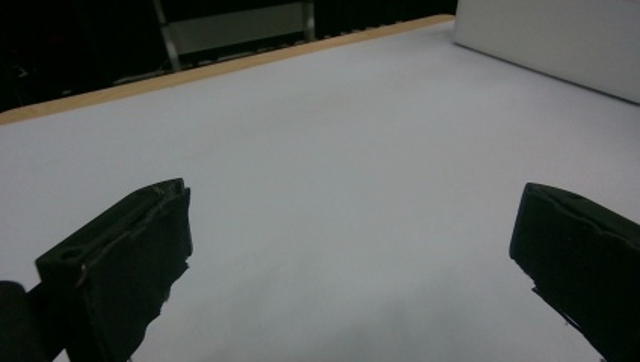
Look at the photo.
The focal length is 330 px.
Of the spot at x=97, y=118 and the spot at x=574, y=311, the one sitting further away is the spot at x=97, y=118.
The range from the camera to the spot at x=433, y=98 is 36cm.
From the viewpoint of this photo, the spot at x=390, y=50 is 48cm away.
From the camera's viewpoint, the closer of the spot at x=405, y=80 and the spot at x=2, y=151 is the spot at x=2, y=151.
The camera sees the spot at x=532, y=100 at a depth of 35cm.
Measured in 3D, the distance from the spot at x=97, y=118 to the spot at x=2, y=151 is 8cm.
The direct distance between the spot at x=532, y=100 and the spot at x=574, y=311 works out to 35cm.
